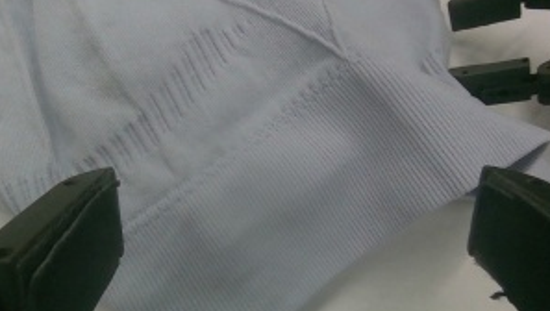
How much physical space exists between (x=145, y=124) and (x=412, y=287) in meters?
0.129

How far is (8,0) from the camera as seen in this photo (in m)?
0.173

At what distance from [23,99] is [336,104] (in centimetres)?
12.6

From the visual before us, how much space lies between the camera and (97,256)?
75 millimetres

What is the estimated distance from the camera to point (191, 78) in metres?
0.149

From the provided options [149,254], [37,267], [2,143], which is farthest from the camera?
[2,143]

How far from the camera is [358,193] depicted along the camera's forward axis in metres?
0.149

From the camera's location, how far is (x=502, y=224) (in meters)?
0.085

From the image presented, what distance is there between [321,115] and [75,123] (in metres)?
0.092

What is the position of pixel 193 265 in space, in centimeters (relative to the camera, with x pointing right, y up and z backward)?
(-2.8, -3.8, -13.8)

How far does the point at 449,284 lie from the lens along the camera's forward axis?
0.178 meters

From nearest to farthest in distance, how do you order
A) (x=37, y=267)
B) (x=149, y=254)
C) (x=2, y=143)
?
(x=37, y=267) → (x=149, y=254) → (x=2, y=143)

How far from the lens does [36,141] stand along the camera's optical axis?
0.154m

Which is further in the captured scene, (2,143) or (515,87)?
(515,87)

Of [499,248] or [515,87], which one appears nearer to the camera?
[499,248]

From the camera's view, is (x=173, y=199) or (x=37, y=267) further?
(x=173, y=199)

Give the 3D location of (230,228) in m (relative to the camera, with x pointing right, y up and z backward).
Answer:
(-0.016, -0.026, -0.140)

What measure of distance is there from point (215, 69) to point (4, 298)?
110 millimetres

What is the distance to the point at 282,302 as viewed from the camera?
0.143 m

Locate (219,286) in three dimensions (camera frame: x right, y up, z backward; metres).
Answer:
(-0.019, -0.045, -0.138)

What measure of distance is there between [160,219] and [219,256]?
0.024 metres

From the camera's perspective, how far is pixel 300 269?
5.73 inches

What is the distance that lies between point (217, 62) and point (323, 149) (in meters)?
0.051
